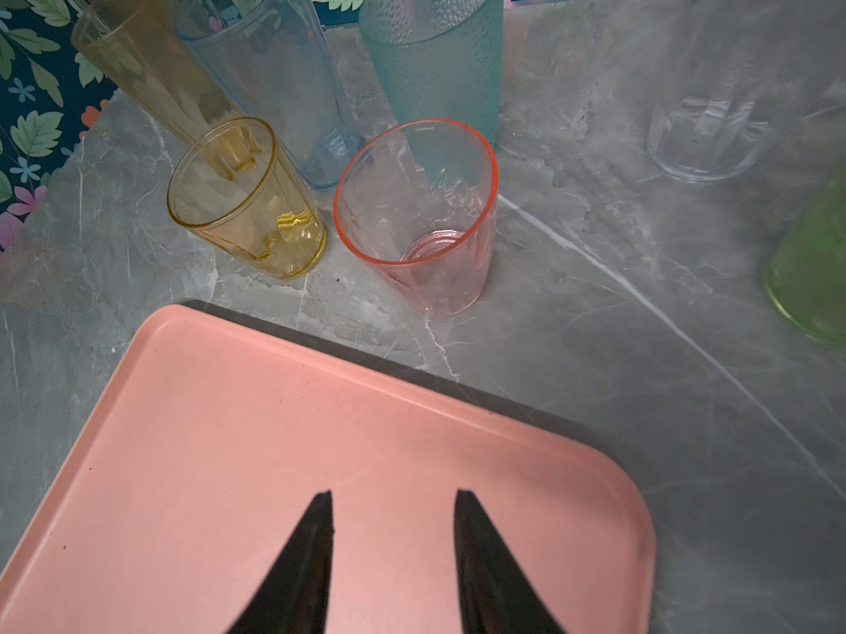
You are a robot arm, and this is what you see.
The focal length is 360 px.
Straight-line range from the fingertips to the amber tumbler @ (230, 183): 25.6 centimetres.
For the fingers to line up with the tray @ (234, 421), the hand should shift 11.0 centimetres left.
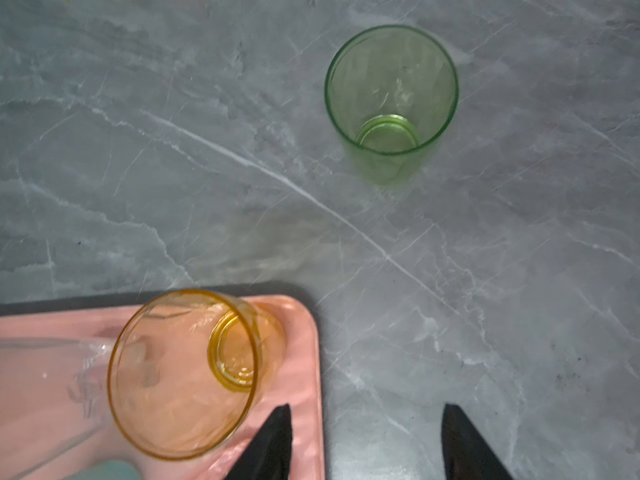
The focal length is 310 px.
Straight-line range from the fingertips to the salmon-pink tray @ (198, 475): 23.2 centimetres.
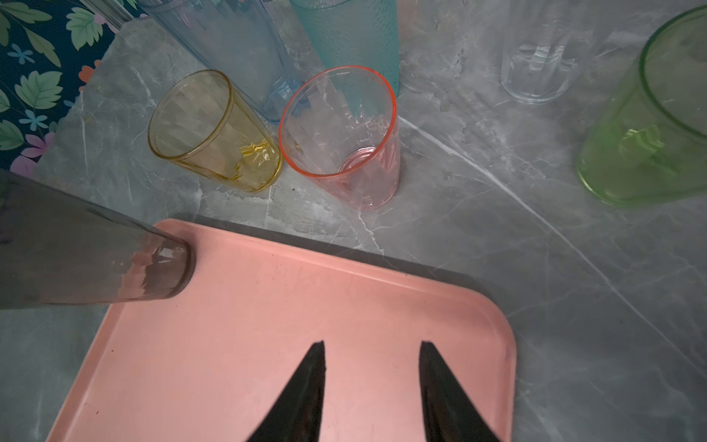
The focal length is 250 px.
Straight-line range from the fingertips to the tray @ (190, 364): 23.0 centimetres.
